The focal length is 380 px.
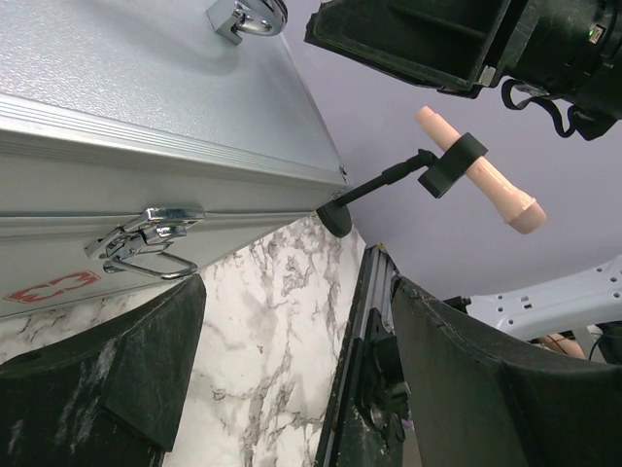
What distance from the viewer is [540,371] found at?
0.055 metres

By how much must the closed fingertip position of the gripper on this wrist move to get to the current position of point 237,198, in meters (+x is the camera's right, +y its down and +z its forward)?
(-0.025, -0.035, 0.006)

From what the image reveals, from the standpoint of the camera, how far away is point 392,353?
1.684 feet

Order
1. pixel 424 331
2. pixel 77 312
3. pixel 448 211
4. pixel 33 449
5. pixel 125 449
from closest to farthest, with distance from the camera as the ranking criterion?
pixel 33 449, pixel 125 449, pixel 424 331, pixel 77 312, pixel 448 211

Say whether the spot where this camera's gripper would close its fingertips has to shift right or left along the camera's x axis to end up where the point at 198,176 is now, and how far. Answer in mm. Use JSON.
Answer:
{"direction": "left", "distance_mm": 30}

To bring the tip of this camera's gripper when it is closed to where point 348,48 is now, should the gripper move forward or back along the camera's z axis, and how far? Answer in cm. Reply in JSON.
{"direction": "forward", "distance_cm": 3.7}

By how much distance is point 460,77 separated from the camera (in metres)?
0.189

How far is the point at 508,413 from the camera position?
60 millimetres

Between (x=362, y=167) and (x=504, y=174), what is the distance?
25.2 centimetres

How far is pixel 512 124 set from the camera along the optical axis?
2.071ft

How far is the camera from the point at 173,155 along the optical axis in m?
0.104

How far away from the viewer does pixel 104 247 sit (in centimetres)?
12.9

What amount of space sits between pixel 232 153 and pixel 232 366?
22.9cm

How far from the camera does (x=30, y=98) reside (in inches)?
2.92

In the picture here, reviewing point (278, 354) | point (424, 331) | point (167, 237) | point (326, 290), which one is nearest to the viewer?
point (424, 331)

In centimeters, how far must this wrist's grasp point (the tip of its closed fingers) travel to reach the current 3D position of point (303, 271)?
33.6

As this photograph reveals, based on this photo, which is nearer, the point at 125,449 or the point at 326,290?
the point at 125,449

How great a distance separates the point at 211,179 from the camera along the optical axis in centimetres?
12.7

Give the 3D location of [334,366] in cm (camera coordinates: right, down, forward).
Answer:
(2.5, 15.2, 45.0)

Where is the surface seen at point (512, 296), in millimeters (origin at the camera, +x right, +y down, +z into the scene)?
(243, 71, 461)

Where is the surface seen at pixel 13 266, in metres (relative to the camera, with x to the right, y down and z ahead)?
(-0.095, 0.009, 0.119)

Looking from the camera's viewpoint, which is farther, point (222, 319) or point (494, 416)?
point (222, 319)

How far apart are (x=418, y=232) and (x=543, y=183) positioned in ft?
0.772

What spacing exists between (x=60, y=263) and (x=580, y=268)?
2.743 ft

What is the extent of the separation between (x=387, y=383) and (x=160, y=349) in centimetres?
46.8

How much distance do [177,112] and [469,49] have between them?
0.148 m

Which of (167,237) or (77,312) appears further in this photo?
(77,312)
